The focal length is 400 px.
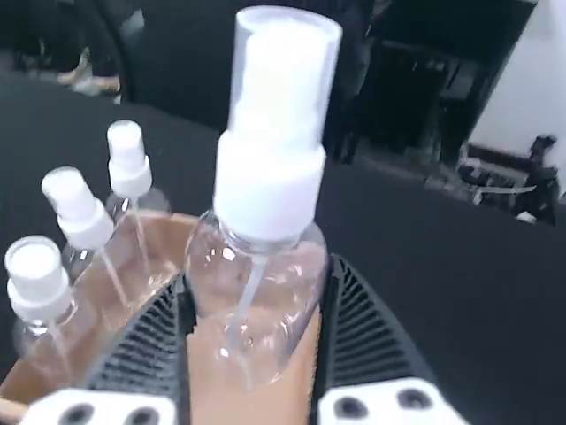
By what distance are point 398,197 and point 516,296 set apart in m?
0.132

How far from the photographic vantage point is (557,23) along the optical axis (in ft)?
3.929

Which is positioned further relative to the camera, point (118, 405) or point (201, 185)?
point (201, 185)

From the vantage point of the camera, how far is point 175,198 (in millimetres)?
377

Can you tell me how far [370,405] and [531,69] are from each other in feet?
5.048

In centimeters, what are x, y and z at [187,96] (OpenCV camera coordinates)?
(-15.4, -19.2, 68.4)

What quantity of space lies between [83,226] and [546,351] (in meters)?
0.326

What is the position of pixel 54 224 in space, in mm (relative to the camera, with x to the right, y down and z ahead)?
(-194, 14, 350)

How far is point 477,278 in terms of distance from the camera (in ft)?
1.119

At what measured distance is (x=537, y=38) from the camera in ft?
4.066

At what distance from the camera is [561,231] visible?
394 millimetres

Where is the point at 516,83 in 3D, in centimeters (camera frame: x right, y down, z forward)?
(78.8, -41.3, 132.8)

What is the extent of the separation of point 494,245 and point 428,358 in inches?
5.63

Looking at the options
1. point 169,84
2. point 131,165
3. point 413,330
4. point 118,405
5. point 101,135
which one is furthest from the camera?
point 169,84

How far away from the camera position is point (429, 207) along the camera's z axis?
39.5 cm

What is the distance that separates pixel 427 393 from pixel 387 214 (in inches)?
12.53

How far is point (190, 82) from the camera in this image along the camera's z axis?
2.186 ft

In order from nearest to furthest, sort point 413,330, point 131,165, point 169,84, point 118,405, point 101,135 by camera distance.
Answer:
point 118,405 → point 131,165 → point 413,330 → point 101,135 → point 169,84

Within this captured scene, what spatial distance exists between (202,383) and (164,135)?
0.275 m

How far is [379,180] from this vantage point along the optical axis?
1.364ft

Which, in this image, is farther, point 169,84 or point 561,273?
point 169,84

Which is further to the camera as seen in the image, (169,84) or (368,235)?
(169,84)

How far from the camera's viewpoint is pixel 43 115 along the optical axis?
0.456 metres
